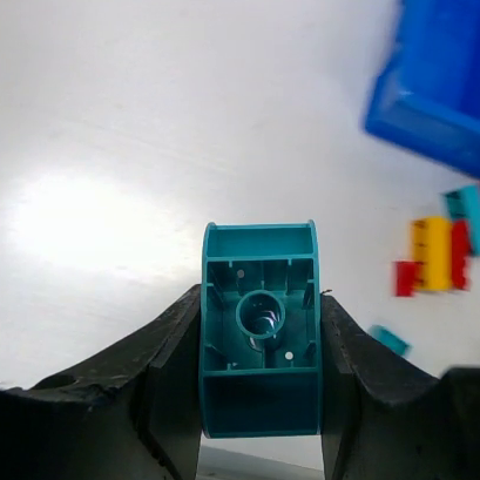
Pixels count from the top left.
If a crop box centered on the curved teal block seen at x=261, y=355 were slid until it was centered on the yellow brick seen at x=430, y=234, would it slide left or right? right
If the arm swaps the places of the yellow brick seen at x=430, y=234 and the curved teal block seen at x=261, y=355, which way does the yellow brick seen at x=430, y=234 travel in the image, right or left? left
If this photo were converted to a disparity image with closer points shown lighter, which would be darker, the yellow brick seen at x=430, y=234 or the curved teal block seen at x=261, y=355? the yellow brick
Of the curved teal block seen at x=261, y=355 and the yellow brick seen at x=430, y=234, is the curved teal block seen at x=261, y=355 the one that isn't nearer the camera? no
